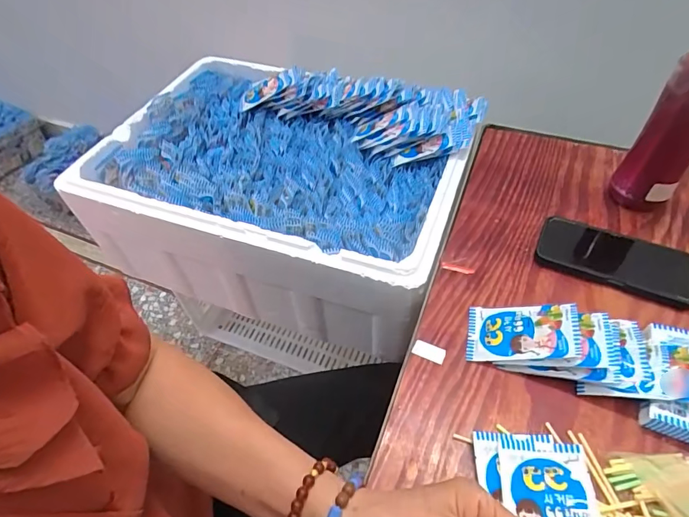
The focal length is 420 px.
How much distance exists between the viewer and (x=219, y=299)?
2.305 feet

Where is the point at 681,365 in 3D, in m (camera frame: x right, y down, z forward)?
(0.301, 0.096, 0.372)

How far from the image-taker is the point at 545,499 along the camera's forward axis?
1.095 feet

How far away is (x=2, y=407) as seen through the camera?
19.7 cm

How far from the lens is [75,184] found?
612mm

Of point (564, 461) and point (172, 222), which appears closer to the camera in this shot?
point (564, 461)

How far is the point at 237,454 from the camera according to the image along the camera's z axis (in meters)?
0.296

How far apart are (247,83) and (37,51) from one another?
933mm

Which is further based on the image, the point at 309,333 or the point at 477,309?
the point at 309,333

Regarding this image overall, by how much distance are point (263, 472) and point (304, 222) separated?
34.9 cm

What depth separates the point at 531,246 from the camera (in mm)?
518

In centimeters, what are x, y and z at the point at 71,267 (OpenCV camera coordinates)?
(-16.9, 0.6, 25.7)

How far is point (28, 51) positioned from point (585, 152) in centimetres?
158.5

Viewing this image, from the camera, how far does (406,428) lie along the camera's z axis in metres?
0.384

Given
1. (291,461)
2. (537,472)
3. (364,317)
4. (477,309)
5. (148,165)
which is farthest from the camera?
(148,165)

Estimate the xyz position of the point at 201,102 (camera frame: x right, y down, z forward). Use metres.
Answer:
(-0.272, -0.297, 0.790)

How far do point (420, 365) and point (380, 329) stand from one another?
168 millimetres

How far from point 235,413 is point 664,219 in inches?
22.49

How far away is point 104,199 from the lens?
59.7 centimetres

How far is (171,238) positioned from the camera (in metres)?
0.605

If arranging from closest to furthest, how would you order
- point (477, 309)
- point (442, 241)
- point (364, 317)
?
1. point (477, 309)
2. point (442, 241)
3. point (364, 317)

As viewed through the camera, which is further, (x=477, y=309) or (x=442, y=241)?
(x=442, y=241)

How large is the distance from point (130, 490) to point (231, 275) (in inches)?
14.29
